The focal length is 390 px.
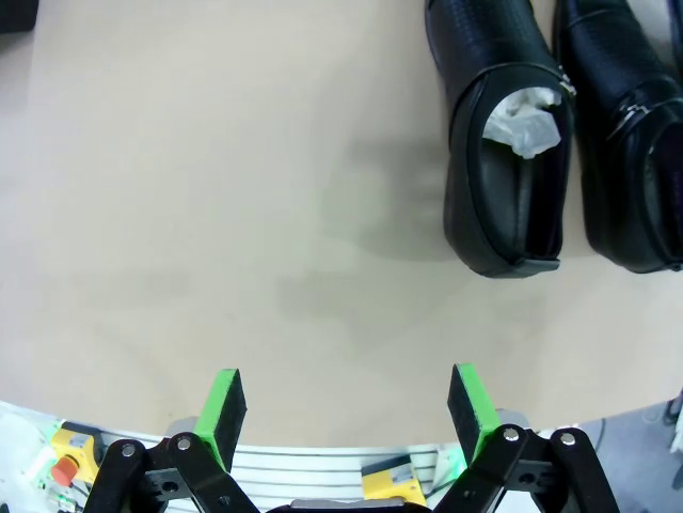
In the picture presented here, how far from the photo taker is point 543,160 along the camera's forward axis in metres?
0.219

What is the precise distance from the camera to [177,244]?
28.5 centimetres

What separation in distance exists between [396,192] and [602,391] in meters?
0.303

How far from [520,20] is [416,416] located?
32.1 cm

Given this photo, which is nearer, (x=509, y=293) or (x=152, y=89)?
(x=152, y=89)

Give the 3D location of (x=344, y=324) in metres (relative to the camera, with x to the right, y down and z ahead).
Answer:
(0.002, 0.047, 0.302)

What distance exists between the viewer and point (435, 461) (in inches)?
19.18

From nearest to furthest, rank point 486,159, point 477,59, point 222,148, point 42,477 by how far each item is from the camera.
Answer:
point 477,59 < point 486,159 < point 222,148 < point 42,477

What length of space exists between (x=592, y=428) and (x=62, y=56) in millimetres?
825

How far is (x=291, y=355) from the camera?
0.307 meters

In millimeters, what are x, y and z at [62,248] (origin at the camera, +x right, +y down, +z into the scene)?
(-248, -14, 282)

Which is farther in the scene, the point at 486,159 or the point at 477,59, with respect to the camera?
the point at 486,159

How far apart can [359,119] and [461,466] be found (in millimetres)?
464

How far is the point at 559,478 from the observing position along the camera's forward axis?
78 mm

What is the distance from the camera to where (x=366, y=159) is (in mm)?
274

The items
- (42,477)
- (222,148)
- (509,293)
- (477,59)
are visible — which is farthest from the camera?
(42,477)

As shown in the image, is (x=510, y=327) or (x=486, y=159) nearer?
(x=486, y=159)

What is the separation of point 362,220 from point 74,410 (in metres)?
0.354

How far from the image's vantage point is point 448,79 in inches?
8.86

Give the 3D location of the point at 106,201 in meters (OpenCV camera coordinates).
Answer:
(-0.193, -0.051, 0.275)

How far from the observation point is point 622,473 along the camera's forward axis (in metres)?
1.495

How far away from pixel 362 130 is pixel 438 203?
78 millimetres

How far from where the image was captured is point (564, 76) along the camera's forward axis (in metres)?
0.184
